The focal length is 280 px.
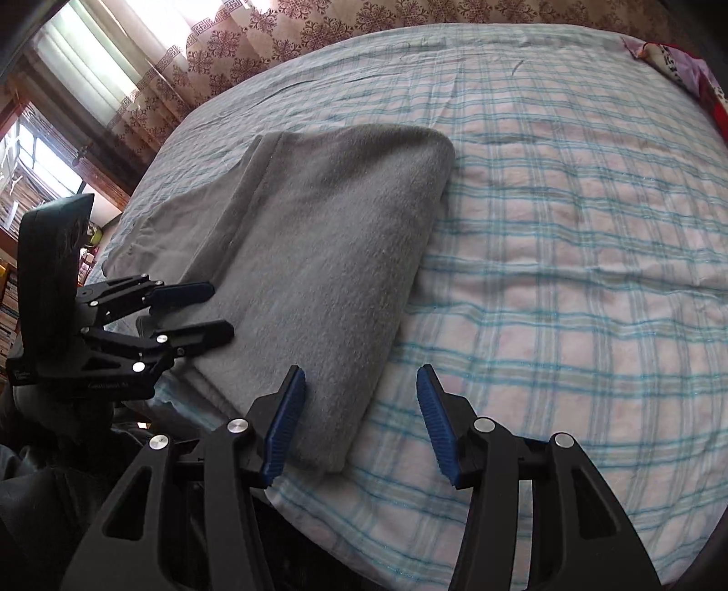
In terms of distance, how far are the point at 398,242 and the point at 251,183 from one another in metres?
0.172

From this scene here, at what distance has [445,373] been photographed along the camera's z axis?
0.423 ft

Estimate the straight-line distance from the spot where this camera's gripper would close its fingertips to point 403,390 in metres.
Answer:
0.022

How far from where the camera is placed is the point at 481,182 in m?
0.180

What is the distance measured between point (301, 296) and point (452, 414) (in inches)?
3.95

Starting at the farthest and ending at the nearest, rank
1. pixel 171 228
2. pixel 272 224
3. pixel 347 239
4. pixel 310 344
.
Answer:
1. pixel 171 228
2. pixel 272 224
3. pixel 347 239
4. pixel 310 344

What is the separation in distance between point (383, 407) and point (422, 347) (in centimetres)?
3.7

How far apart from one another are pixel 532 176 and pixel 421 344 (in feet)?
0.492

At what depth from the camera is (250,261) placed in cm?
20.2

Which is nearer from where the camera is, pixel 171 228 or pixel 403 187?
pixel 403 187

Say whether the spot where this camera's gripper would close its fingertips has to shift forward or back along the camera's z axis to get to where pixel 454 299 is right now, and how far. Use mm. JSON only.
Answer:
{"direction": "forward", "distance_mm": 25}

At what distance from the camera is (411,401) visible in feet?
0.424

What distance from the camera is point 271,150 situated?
0.242 metres

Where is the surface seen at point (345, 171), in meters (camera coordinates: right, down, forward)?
(-0.012, -0.097, 0.195)

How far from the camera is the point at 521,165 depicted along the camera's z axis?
6.77 inches

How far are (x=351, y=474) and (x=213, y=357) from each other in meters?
0.107

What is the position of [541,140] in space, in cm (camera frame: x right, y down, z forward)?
(15.1, -13.4, 17.2)

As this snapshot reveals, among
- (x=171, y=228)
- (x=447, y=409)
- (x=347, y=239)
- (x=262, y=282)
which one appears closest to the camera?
(x=447, y=409)

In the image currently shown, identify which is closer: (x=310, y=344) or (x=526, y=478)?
(x=526, y=478)

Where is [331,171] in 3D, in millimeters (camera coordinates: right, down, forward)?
(-23, -100, 202)

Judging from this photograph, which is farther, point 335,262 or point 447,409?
point 335,262

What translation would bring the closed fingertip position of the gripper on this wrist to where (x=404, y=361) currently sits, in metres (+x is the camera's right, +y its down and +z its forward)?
(0.021, -0.005, 0.013)

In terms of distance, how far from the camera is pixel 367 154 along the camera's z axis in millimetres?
193

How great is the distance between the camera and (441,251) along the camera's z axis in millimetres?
172

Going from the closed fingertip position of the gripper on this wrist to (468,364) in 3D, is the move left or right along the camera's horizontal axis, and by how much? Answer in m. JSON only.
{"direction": "right", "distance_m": 0.051}

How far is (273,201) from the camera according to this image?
225mm

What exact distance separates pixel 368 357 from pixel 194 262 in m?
0.181
